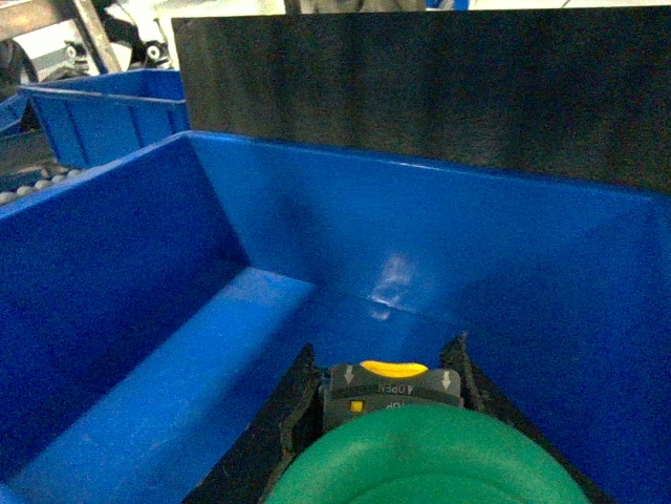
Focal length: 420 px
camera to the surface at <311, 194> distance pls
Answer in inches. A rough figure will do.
The depth is 17 inches.

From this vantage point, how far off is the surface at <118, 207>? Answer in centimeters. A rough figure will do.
41 centimeters.

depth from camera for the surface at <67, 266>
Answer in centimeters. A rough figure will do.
Somewhere near 37 centimeters.

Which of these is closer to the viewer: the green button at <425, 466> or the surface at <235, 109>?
Looks like the green button at <425, 466>.

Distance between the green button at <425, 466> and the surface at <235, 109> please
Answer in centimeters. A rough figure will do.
Best guess: 44 centimeters.

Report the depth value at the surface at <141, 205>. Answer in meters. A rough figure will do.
The camera is 0.43 meters from the surface at <141, 205>.

